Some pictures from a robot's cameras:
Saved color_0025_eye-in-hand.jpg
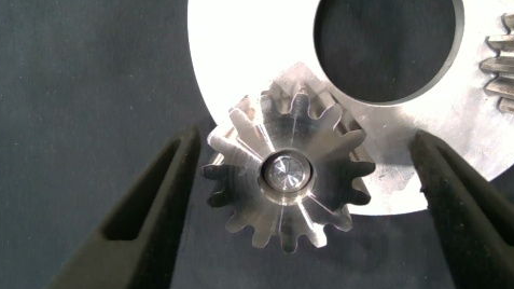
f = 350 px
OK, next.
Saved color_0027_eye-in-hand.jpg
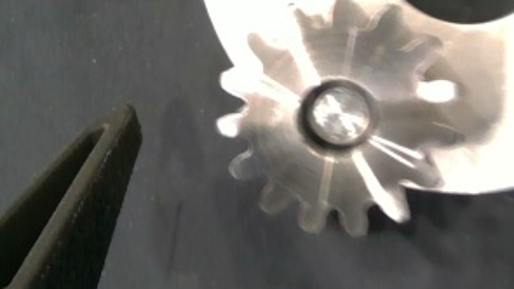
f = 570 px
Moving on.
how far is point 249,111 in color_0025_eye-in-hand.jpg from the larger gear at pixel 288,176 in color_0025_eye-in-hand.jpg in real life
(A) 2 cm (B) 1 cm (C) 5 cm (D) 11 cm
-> A
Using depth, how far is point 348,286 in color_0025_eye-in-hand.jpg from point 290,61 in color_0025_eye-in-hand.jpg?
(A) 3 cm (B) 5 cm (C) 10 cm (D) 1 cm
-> C
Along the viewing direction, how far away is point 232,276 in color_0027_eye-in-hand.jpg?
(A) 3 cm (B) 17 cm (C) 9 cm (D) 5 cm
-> B
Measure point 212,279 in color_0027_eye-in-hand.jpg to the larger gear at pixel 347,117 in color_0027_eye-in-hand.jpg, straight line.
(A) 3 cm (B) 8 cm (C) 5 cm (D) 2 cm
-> B
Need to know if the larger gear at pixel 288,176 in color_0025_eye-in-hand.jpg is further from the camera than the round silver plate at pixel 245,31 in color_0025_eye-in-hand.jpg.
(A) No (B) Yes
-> A
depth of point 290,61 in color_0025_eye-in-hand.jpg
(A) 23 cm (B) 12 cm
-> B
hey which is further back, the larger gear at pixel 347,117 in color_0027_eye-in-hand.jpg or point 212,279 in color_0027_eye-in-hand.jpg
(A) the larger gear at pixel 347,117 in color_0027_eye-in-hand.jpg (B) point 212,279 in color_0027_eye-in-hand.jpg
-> B
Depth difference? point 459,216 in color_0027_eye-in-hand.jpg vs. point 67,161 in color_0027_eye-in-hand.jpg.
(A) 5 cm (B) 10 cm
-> A
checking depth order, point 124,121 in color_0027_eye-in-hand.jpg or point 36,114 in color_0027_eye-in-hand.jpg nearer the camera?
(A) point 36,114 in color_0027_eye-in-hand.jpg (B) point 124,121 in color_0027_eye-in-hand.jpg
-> B
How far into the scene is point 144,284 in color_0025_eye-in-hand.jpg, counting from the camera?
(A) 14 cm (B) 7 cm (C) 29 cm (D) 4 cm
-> B
